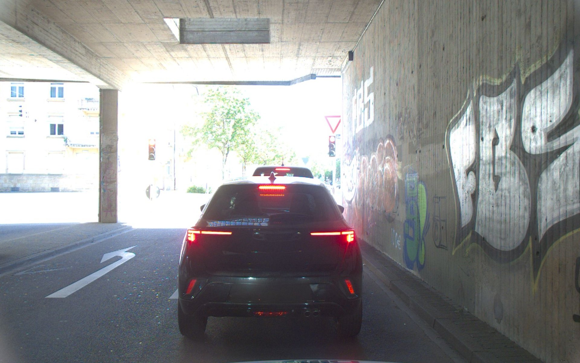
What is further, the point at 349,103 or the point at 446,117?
the point at 349,103

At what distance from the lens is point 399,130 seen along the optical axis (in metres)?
8.68

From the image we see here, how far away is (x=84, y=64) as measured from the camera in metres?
12.5

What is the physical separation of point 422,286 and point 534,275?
2580 mm

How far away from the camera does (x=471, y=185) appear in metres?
5.54

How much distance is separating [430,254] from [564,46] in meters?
3.87

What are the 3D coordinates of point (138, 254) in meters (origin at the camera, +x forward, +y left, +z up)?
(9.76, 3.13, -1.44)

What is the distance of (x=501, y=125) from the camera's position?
480 cm

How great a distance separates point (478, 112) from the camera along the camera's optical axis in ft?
17.6

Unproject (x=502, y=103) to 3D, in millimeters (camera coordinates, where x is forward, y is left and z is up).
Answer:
(4771, -2034, 694)

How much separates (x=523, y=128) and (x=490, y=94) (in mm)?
811

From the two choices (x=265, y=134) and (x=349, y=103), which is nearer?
(x=349, y=103)

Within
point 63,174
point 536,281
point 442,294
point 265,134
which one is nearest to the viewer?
point 536,281

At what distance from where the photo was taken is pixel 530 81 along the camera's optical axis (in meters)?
4.23

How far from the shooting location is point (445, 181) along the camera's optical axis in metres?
6.33

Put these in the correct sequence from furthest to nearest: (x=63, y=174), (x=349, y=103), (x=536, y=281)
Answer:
(x=63, y=174) → (x=349, y=103) → (x=536, y=281)

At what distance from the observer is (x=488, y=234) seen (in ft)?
16.7

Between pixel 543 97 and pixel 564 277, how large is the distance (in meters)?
1.39

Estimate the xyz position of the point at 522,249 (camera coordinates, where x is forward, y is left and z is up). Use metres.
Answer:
(4.38, -2.05, -0.60)

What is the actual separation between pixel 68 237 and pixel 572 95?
11.2 meters

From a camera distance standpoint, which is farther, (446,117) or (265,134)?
(265,134)

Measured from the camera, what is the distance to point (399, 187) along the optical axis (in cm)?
871

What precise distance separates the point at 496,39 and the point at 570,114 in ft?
4.88
